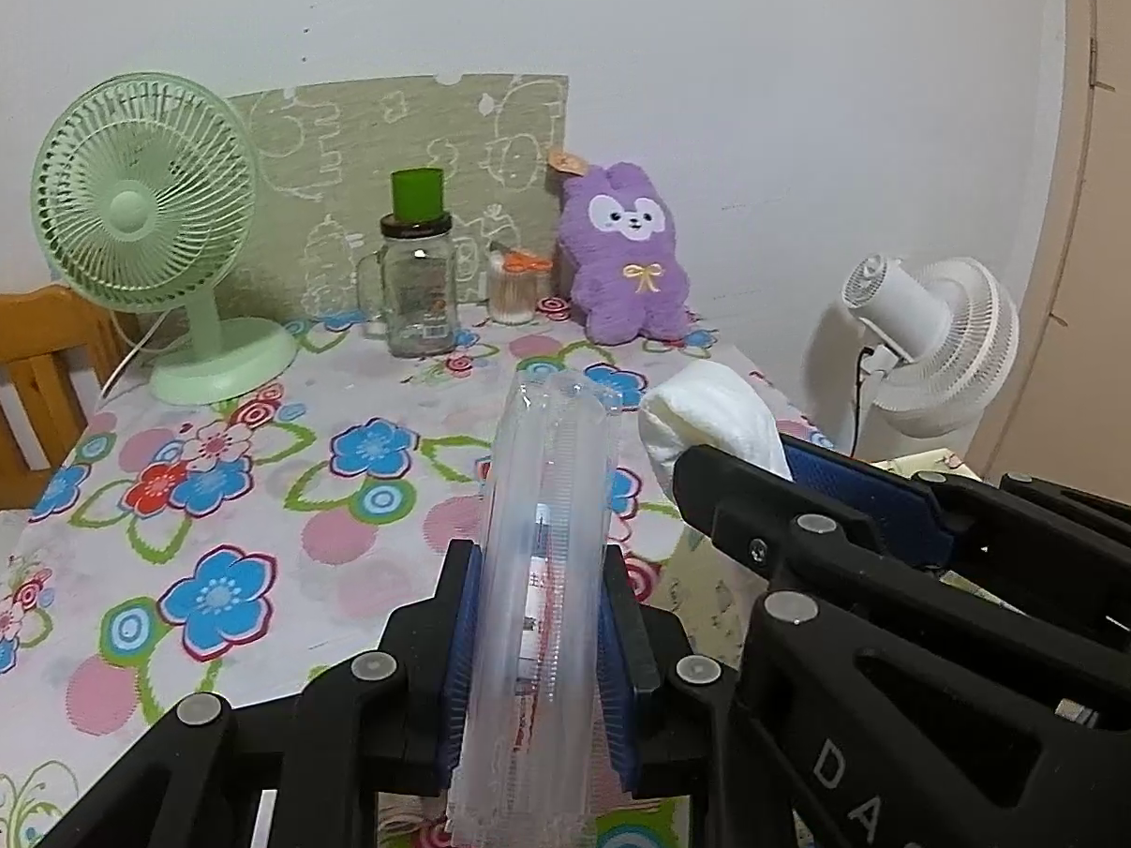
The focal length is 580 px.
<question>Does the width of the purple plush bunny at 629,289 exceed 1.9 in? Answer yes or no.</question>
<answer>Yes</answer>
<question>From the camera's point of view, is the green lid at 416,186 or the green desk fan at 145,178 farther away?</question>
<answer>The green lid</answer>
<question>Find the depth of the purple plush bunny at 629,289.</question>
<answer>60.6 cm</answer>
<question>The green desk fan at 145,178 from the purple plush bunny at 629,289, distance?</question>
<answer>48.4 cm</answer>
